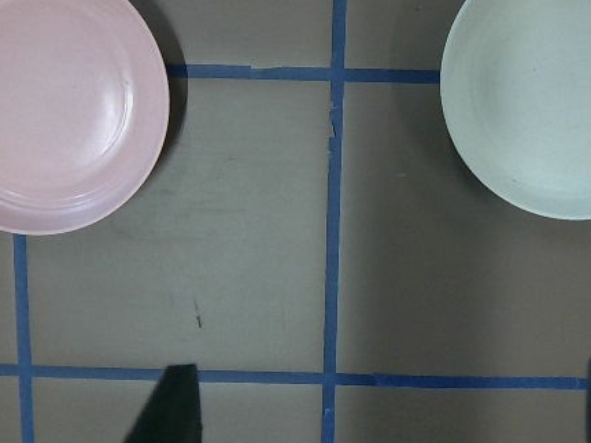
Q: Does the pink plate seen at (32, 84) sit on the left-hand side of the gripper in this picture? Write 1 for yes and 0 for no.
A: 1
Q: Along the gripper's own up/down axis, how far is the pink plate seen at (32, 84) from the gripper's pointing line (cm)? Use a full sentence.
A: The TCP, moving up or down in the tool frame to center on the pink plate seen at (32, 84), needs to go 6.9 cm up.
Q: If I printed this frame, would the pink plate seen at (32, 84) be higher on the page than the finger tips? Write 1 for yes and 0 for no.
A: 1.
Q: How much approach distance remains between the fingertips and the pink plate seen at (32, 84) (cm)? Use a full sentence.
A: The axial distance from the jaws to the pink plate seen at (32, 84) is 32.3 cm.
